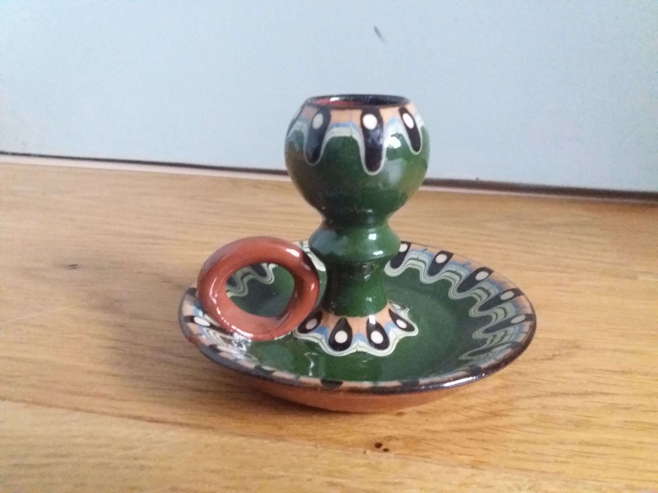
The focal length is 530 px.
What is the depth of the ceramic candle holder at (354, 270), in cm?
17.5
